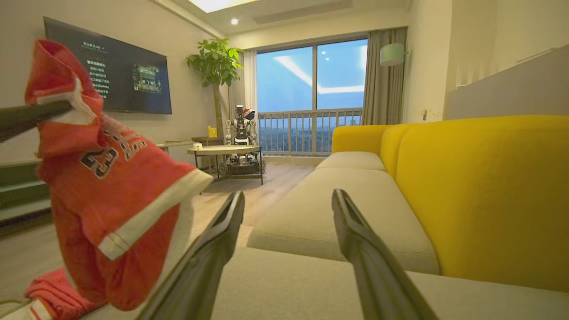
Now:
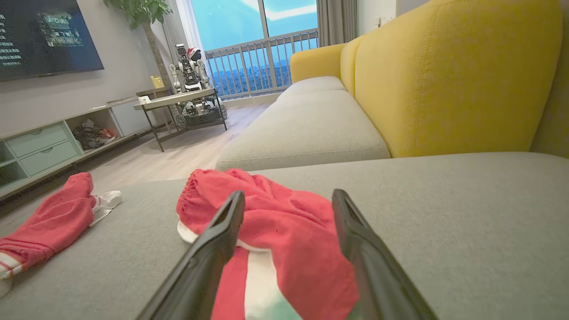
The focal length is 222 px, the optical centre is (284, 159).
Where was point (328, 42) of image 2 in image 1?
[371, 121]
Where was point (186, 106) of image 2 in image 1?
[230, 156]
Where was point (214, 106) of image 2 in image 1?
[255, 159]
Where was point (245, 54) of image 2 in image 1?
[293, 120]
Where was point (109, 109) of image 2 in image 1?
[166, 148]
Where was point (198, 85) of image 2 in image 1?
[246, 140]
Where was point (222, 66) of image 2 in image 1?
[270, 127]
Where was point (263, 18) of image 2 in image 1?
[314, 92]
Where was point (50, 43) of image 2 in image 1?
[136, 88]
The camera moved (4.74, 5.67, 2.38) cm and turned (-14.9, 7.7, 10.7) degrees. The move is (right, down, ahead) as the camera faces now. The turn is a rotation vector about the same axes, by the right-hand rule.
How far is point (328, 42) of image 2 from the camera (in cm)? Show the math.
In image 1: (371, 121)
Lens distortion: small
Without the rotation = (371, 121) rotated by (14.9, -7.7, -10.7) degrees = (330, 47)
Disparity in y = 47 - 42 = 5 px, too small to triangulate
Estimated depth ≈ 313.0 cm
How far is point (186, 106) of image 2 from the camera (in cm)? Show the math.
In image 1: (230, 156)
Lens distortion: small
Without the rotation = (230, 156) rotated by (14.9, -7.7, -10.7) degrees = (190, 110)
Disparity in x = 190 - 186 = 4 px, too small to triangulate
Estimated depth ≈ 287.4 cm
